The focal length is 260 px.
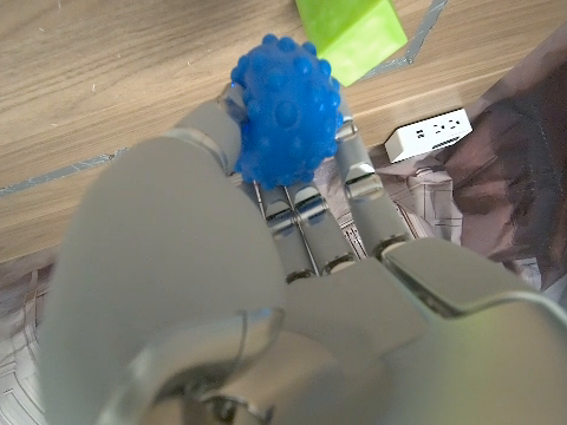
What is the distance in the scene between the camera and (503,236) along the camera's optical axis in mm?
545

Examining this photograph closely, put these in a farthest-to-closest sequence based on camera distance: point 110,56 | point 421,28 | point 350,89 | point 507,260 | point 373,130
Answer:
point 507,260
point 373,130
point 350,89
point 421,28
point 110,56

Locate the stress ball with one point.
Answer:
(282, 112)

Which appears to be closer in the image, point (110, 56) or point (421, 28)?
point (110, 56)

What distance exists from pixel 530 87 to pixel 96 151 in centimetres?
78.7

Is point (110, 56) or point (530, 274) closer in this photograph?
point (110, 56)

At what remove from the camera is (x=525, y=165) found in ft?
1.802

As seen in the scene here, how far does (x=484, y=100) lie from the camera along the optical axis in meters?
0.547

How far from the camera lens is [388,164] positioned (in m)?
0.579

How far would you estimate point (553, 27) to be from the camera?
341 mm

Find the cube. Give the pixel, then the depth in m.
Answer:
(350, 34), 0.176 m

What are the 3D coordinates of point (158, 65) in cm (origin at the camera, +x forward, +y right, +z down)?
(22.0, -10.3, -11.2)

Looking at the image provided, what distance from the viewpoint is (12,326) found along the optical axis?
52.1 centimetres

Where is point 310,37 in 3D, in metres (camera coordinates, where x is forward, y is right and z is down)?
(0.191, 0.019, -0.115)

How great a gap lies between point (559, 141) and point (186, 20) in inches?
28.08

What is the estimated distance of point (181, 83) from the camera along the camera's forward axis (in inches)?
9.70

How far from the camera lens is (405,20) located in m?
0.255

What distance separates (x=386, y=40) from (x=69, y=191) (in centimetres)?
43.3

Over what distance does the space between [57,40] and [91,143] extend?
0.131m
